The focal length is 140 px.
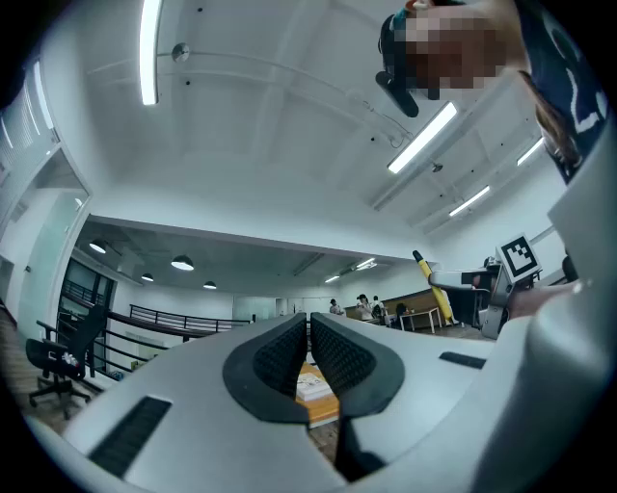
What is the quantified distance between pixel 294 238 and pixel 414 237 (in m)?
3.989

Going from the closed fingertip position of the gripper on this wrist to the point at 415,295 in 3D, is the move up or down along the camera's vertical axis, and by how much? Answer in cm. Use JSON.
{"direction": "down", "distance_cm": 191.4}

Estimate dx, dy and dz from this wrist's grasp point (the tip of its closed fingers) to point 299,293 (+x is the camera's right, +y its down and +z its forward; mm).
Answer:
(-505, 2491, 7325)

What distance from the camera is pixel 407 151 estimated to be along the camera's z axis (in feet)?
5.113

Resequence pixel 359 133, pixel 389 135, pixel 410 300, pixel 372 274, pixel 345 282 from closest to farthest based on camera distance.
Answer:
pixel 389 135
pixel 359 133
pixel 410 300
pixel 372 274
pixel 345 282

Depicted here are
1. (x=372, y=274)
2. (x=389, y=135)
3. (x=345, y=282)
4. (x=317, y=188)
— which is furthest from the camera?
(x=345, y=282)

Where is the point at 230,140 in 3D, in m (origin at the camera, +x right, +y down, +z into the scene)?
(-1.378, -1.866, 2.068)

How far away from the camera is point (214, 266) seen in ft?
20.830

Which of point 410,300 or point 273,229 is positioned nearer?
point 273,229

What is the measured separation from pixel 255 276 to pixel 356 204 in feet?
19.290

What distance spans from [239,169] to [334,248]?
2.181 meters

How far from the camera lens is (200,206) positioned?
1.741m

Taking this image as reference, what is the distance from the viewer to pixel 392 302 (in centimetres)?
559.2

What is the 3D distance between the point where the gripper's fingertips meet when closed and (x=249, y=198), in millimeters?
2380

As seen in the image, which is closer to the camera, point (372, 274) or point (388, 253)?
point (388, 253)

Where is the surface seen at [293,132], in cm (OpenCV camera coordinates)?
(-26.1, -194.1, 212.8)

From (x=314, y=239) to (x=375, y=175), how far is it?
218.4 cm

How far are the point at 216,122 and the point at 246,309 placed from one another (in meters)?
7.458

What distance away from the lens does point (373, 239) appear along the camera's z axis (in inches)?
117.57

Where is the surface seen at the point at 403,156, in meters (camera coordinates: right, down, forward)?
(1.308, -1.230, 1.622)

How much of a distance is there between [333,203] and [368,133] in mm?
1523

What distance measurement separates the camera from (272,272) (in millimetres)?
7381

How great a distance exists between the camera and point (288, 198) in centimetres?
248.4

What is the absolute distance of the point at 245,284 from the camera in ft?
21.741

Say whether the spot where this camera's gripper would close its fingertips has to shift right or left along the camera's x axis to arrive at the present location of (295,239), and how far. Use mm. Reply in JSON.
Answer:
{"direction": "left", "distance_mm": 207}

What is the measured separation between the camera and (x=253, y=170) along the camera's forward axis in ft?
7.901
